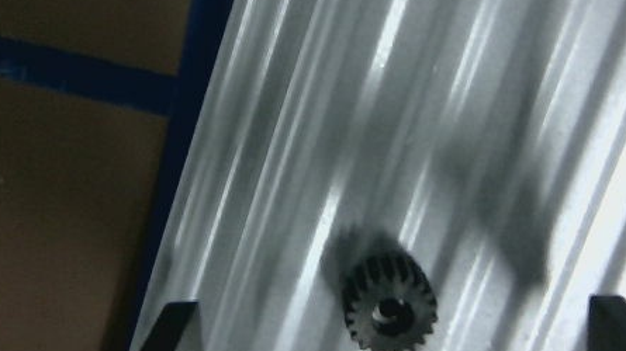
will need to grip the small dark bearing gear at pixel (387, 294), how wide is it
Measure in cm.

2.1

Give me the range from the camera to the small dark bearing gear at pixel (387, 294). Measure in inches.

5.8

